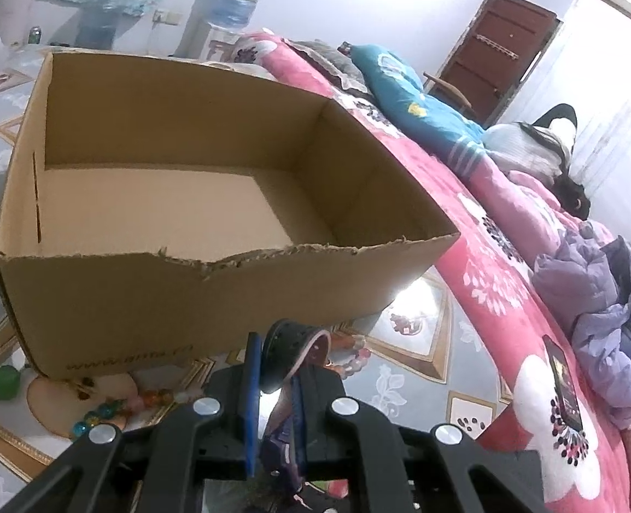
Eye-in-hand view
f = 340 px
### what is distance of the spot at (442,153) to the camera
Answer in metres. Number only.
0.768

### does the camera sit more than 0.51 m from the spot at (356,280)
no

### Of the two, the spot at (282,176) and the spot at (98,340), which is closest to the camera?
spot at (98,340)

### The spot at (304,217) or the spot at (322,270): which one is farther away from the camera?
spot at (304,217)

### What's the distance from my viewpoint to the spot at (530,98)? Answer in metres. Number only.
2.184

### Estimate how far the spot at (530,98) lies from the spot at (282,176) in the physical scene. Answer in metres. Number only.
2.882

